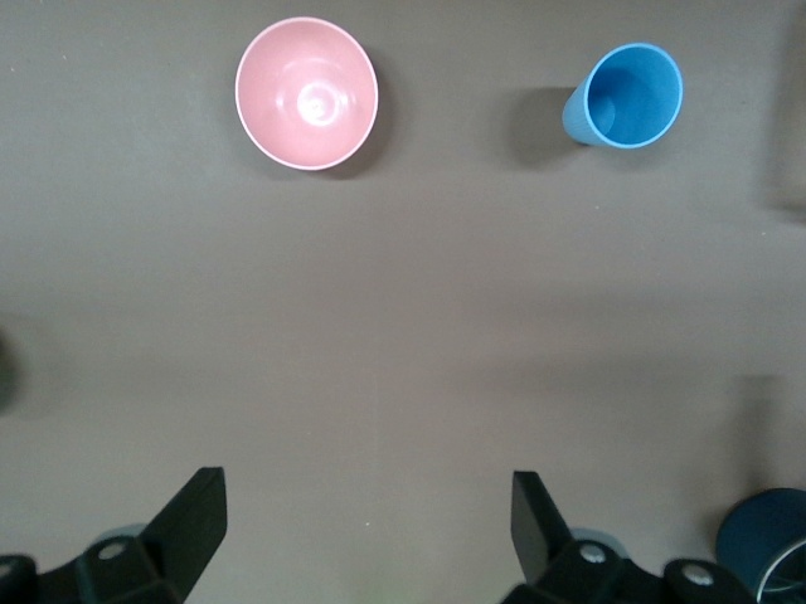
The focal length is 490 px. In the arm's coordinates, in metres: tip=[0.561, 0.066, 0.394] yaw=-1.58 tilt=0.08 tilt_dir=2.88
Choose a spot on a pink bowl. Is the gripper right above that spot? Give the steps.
Pink bowl: pixel (306, 84)
Where the gripper would land: (400, 287)
Offset right in the picture ≈ -0.092 m
Offset up in the picture ≈ 0.213 m
Picture right, in the arm's axes = (cos(yaw), sin(yaw)) = (cos(-1.58), sin(-1.58)) = (-0.009, -1.000)
Picture up, in the arm's axes = (-sin(yaw), cos(yaw)) = (1.000, -0.009)
Move = offset right × picture right + offset up × picture up = -0.092 × (-0.009, -1.000) + 0.213 × (1.000, -0.009) = (0.214, 0.090) m
Target = tip + move = (0.561, 0.066) + (0.214, 0.090) = (0.775, 0.156) m
Length of the move = √(0.214² + 0.090²) = 0.232 m
Lined up (within 0.02 m)? 0.232 ≥ 0.02, so no
